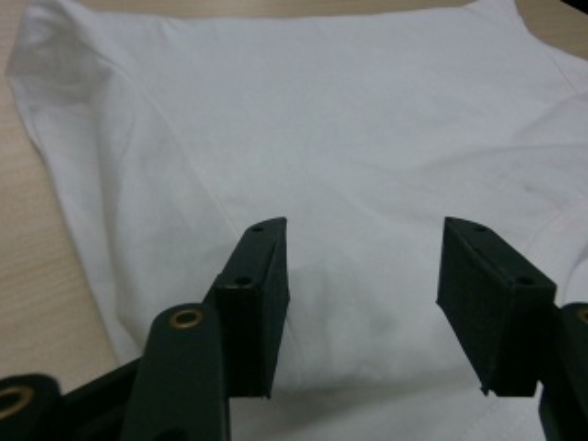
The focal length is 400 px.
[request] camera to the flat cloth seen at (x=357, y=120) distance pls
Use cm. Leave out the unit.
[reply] 19.5
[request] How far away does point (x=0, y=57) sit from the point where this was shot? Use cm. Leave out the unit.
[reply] 18.2
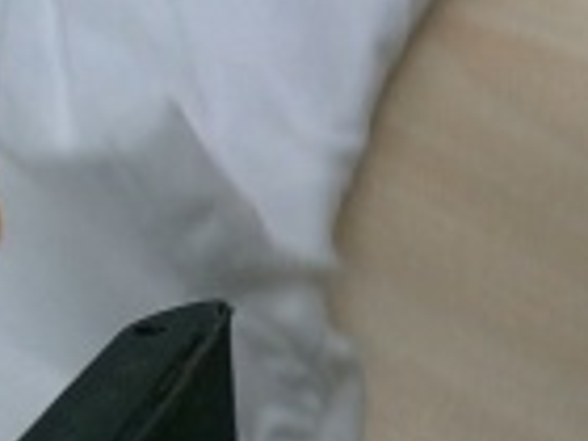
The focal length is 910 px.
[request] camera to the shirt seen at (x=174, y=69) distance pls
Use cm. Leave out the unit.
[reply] 16.3
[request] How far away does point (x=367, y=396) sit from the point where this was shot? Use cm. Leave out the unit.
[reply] 13.2
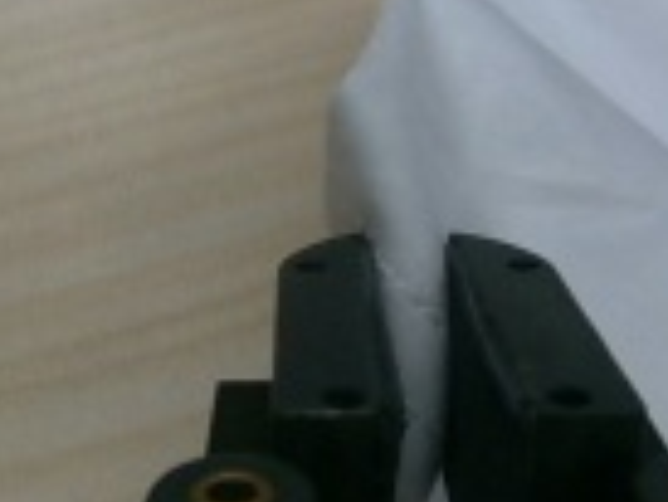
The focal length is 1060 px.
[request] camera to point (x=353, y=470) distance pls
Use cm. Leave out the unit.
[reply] 7.8
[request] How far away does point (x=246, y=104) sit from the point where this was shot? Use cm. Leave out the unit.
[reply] 16.0
